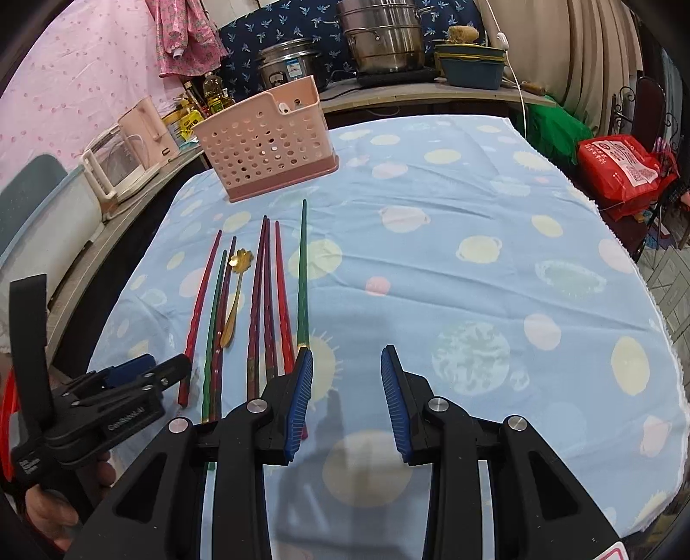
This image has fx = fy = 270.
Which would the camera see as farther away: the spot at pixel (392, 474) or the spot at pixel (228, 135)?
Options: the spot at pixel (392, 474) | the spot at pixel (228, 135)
the spot at pixel (228, 135)
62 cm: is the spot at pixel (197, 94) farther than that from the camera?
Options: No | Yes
Yes
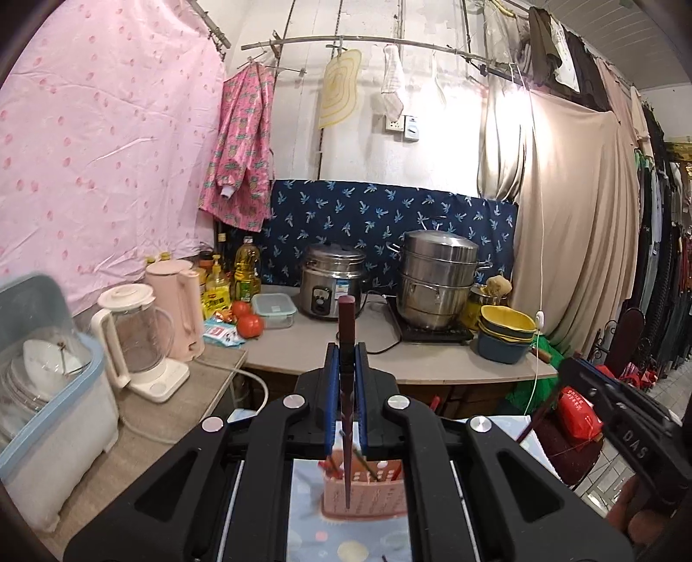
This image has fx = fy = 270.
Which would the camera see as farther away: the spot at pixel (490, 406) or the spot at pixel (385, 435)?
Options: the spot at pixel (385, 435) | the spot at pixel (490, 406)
the spot at pixel (490, 406)
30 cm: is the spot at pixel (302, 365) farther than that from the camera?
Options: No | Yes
Yes
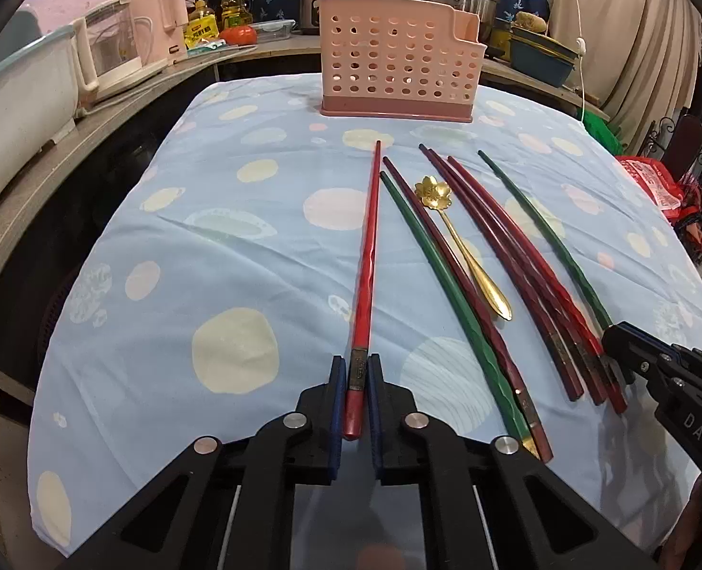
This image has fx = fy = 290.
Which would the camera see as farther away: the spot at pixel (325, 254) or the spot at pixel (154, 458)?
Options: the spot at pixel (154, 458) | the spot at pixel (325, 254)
the spot at pixel (325, 254)
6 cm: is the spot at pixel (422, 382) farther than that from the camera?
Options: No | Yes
Yes
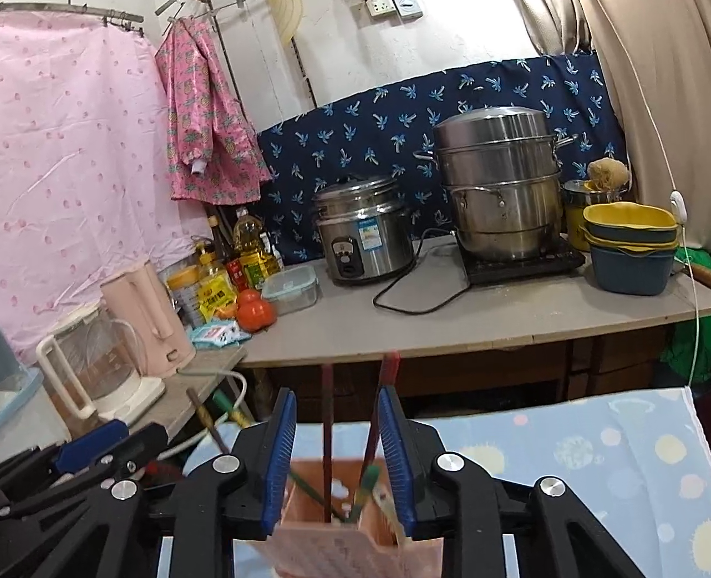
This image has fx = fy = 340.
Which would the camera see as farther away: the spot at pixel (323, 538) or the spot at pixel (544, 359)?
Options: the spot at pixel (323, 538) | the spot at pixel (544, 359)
the spot at pixel (544, 359)
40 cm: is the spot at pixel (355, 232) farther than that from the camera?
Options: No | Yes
Yes
